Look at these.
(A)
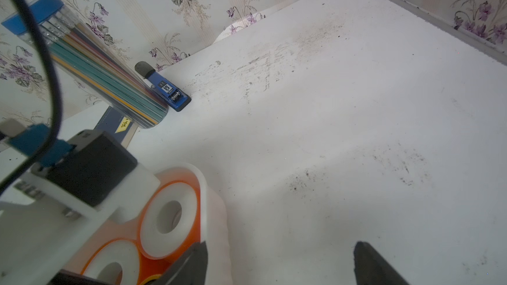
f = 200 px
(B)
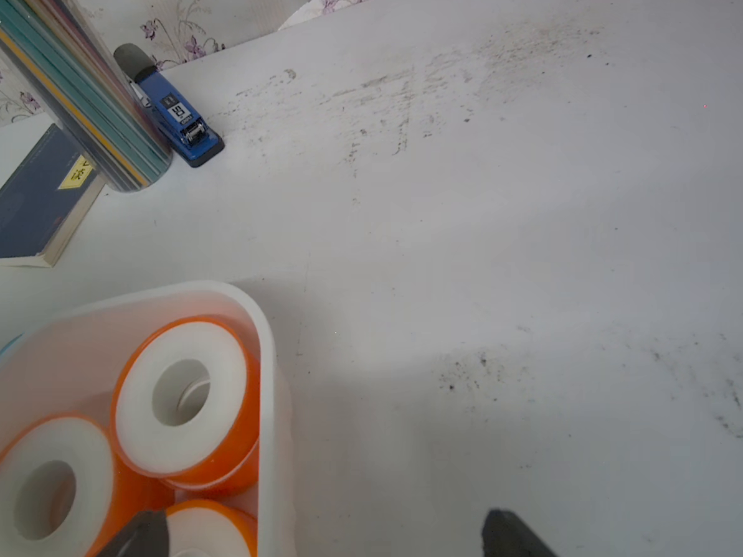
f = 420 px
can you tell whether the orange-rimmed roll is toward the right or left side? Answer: Left
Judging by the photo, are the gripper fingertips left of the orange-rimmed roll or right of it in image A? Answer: Right
